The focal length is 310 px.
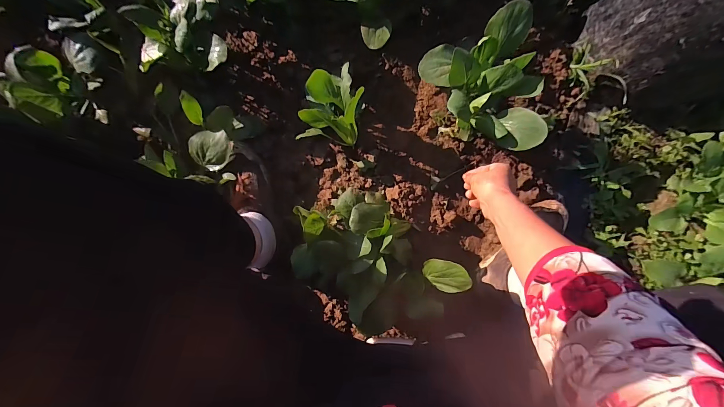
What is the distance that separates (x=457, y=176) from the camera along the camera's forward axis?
0.583 meters

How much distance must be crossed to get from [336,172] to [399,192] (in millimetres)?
123

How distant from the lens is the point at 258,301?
583 mm

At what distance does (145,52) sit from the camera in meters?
0.474

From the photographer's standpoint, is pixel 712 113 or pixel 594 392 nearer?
pixel 594 392

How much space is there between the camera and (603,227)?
0.622 m

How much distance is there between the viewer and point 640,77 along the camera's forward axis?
523 mm

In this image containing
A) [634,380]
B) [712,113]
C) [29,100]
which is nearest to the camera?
[634,380]

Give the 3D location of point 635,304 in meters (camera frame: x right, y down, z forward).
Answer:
(0.205, 0.076, 0.229)

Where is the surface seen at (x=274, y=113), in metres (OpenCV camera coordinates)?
(-0.164, -0.170, 0.576)

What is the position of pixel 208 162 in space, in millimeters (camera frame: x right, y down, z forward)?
(-258, -69, 514)

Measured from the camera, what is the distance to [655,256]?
1.953 ft

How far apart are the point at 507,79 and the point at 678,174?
447 mm

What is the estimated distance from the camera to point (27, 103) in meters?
0.414

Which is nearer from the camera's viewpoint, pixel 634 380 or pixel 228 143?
pixel 634 380

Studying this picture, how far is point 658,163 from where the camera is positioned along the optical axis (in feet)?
2.034

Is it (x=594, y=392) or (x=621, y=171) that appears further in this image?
(x=621, y=171)

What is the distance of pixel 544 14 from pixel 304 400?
0.881 metres

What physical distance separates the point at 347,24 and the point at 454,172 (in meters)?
0.341

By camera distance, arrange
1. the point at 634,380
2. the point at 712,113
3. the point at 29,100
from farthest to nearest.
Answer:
the point at 712,113 > the point at 29,100 > the point at 634,380

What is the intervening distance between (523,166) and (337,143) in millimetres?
369

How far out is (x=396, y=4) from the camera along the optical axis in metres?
0.565

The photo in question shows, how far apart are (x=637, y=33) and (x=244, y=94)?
66.9 centimetres
